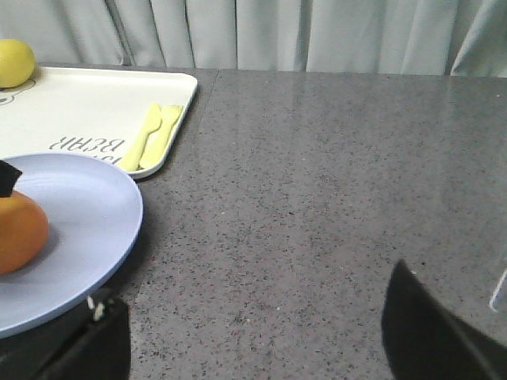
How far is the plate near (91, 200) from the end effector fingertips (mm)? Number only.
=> 353
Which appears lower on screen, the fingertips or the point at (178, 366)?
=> the point at (178, 366)
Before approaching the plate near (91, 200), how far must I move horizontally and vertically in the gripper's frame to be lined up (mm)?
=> 158 left, 82 down
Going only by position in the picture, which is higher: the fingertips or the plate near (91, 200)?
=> the plate near (91, 200)
